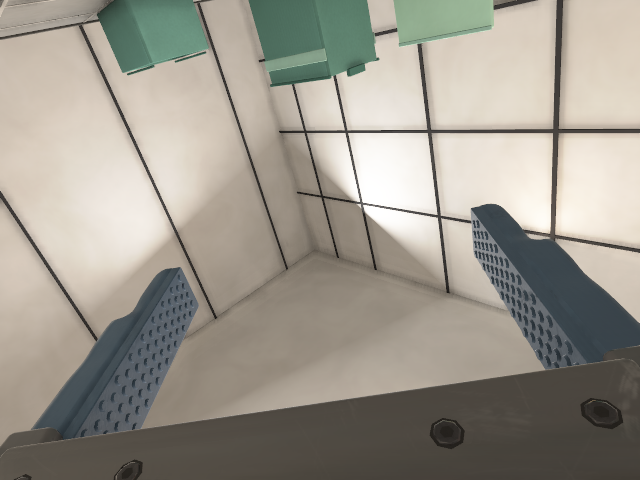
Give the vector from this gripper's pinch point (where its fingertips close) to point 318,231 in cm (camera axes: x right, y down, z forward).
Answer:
(-1.4, -7.8, 314.7)

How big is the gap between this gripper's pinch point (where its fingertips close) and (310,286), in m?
2.864

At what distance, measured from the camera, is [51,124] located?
6.739 feet

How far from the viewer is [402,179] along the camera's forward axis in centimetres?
237.5

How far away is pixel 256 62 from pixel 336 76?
726 millimetres

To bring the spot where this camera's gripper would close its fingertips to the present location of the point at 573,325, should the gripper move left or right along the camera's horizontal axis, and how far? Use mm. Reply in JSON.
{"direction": "right", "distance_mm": 52}

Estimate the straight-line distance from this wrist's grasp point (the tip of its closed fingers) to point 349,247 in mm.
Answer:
2952

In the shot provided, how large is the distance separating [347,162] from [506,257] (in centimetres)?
258.9

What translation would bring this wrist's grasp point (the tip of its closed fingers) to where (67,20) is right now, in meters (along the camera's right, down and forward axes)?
(-0.701, -0.616, 0.952)

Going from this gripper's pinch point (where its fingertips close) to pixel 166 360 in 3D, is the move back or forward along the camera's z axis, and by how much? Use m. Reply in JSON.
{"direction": "back", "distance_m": 0.020}

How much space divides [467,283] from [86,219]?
7.348ft

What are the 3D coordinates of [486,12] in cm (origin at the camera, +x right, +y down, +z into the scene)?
(37.6, -51.4, 90.2)

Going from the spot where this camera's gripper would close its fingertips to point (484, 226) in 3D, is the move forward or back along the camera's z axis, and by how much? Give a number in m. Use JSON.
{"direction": "back", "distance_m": 0.025}

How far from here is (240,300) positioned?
3.062 m

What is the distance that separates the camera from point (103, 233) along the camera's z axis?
2.320 meters

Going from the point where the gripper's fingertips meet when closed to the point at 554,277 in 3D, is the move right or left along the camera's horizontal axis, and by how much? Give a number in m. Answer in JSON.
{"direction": "right", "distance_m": 0.056}

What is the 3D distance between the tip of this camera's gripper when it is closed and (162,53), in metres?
1.093

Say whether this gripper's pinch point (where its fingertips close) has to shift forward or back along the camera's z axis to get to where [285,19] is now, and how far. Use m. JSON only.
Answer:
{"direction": "forward", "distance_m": 0.890}

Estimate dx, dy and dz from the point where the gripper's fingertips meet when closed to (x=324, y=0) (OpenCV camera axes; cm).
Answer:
(0.9, -59.1, 81.9)

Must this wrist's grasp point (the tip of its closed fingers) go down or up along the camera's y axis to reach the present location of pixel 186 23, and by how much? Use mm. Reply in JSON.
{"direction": "up", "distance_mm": 585}
